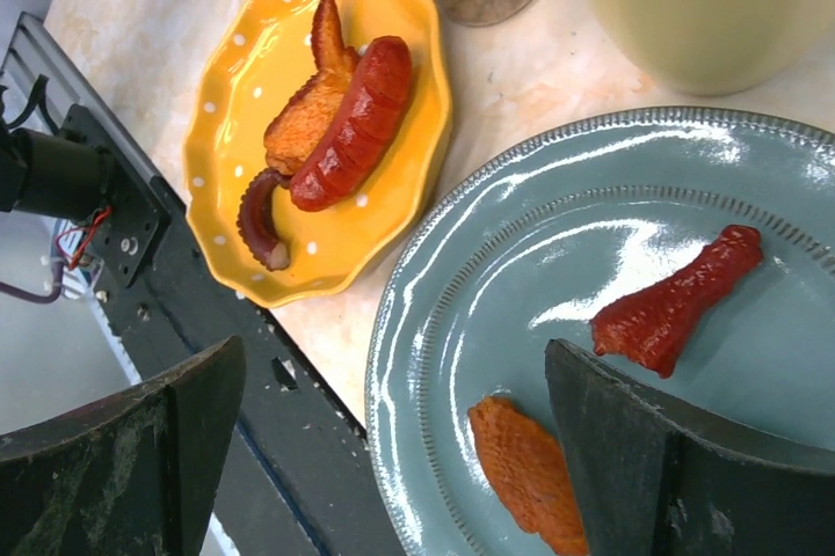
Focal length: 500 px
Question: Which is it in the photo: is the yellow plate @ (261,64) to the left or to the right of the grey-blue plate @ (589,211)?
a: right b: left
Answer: b: left

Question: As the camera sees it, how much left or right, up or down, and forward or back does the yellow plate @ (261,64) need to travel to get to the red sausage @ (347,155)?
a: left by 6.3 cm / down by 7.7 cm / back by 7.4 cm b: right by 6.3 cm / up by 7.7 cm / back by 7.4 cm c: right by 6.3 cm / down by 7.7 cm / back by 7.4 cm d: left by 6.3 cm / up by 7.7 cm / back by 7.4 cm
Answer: c: right by 6.3 cm / down by 7.7 cm / back by 7.4 cm

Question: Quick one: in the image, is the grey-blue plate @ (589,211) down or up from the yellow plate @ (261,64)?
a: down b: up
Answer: a: down

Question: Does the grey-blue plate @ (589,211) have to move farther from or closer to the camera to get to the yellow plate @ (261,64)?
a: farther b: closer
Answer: a: farther

